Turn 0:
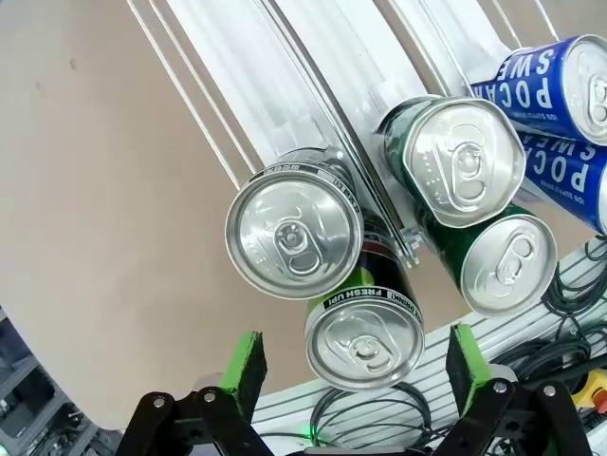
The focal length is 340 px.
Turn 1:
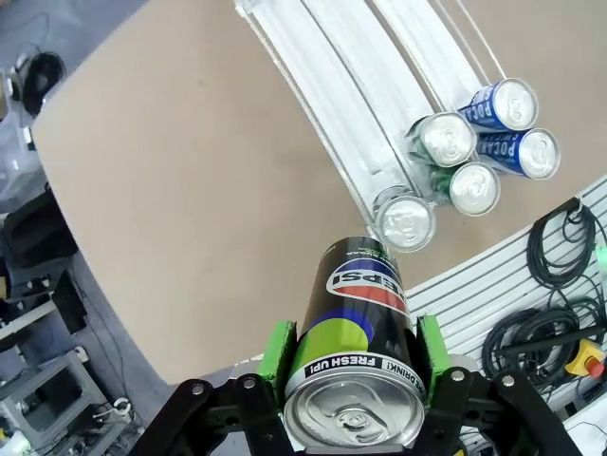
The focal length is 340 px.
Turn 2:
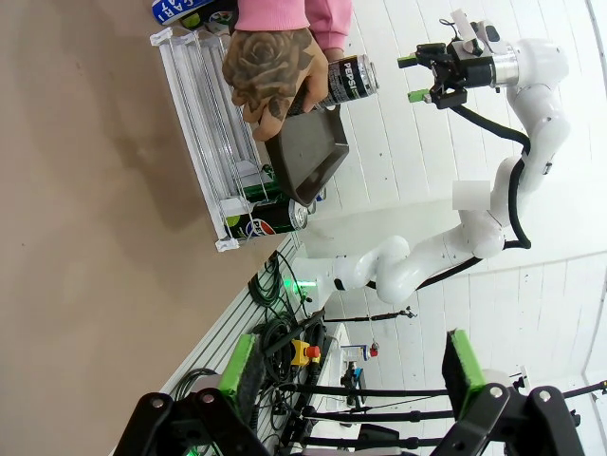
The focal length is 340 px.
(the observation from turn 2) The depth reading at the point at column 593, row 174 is 60 inches.
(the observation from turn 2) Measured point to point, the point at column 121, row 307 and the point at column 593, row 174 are 92 inches apart.
